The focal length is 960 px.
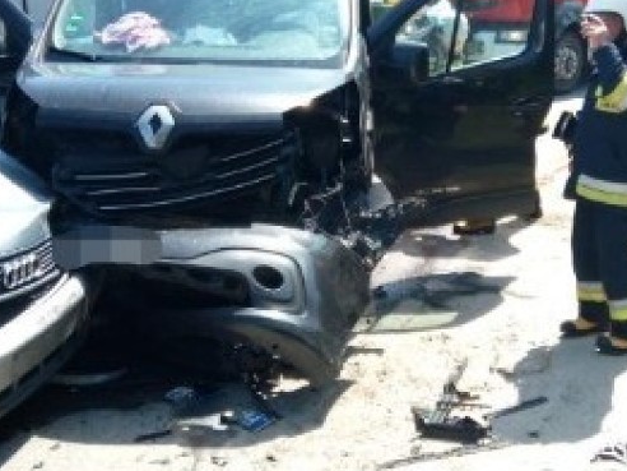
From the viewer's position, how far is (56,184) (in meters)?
4.27

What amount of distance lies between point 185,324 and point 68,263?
54 centimetres

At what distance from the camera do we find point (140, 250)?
3.94 m

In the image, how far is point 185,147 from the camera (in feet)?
13.5

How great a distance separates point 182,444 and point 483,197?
252 cm

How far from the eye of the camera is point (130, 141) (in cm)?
411

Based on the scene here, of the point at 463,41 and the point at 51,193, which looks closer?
the point at 51,193

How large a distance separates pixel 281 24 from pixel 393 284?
5.59ft

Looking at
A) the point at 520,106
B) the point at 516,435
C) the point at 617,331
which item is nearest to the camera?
the point at 516,435

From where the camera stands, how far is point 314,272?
3.90m

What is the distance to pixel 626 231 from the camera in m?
4.43

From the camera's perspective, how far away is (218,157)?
415cm

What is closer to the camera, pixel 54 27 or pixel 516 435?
pixel 516 435

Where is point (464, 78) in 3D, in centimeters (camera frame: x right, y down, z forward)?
(85, -89, 536)

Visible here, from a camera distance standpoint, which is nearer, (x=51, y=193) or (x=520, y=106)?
(x=51, y=193)

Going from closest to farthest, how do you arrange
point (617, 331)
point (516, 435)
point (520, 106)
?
1. point (516, 435)
2. point (617, 331)
3. point (520, 106)

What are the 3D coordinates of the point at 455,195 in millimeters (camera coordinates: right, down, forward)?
(825, -229, 5534)

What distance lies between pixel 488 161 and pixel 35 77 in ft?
8.27

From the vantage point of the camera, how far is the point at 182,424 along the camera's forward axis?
13.1 ft

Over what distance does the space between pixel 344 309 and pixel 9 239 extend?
1352 millimetres

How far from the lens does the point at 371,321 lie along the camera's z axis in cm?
511

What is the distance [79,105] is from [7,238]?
2.58 ft

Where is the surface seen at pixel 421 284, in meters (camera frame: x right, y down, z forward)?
(0.64, 0.28, 5.65)
